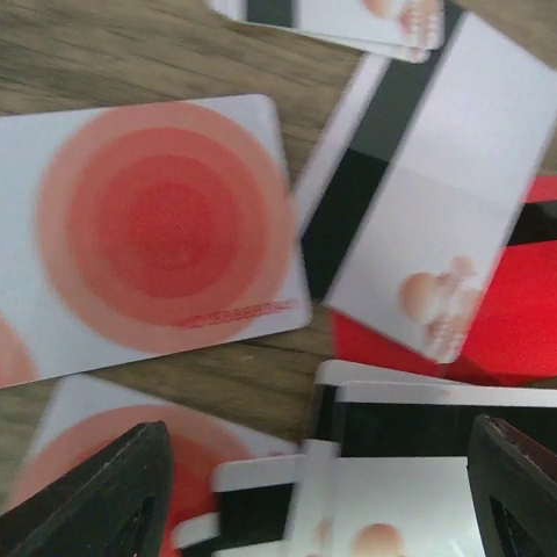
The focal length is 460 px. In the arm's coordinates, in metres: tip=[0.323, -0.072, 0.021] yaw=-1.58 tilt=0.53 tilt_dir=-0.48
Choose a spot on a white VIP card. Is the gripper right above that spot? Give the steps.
White VIP card: at (402, 490)
Where the gripper would land: (311, 436)
Offset right in the image ≈ 0.022 m
Offset up in the image ≈ -0.015 m
Image right, in the arm's axes = (cos(yaw), sin(yaw)) = (cos(-1.58), sin(-1.58)) = (-0.009, -1.000)
Image up, in the arm's axes = (-sin(yaw), cos(yaw)) = (1.000, -0.009)
Move = offset right * image right + offset up * image up = 0.022 * (-0.009, -1.000) + (-0.015) * (1.000, -0.009) = (-0.015, -0.022) m
New position = tip + move = (0.323, -0.072) + (-0.015, -0.022) = (0.308, -0.094) m
Distance to move = sqrt((-0.015)^2 + (-0.022)^2) = 0.027 m
Lined up (within 0.02 m)? 0.027 >= 0.02, so no
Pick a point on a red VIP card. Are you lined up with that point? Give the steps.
Red VIP card: at (549, 318)
Where the gripper would land: (311, 436)
Offset right in the image ≈ 0.068 m
Offset up in the image ≈ 0.026 m
Image right, in the arm's axes = (cos(yaw), sin(yaw)) = (cos(-1.58), sin(-1.58)) = (-0.009, -1.000)
Image up, in the arm's axes = (-sin(yaw), cos(yaw)) = (1.000, -0.009)
Move = offset right * image right + offset up * image up = 0.068 * (-0.009, -1.000) + 0.026 * (1.000, -0.009) = (0.025, -0.068) m
New position = tip + move = (0.323, -0.072) + (0.025, -0.068) = (0.348, -0.140) m
Distance to move = sqrt(0.025^2 + (-0.068)^2) = 0.072 m
Lined up (within 0.02 m)? 0.072 >= 0.02, so no
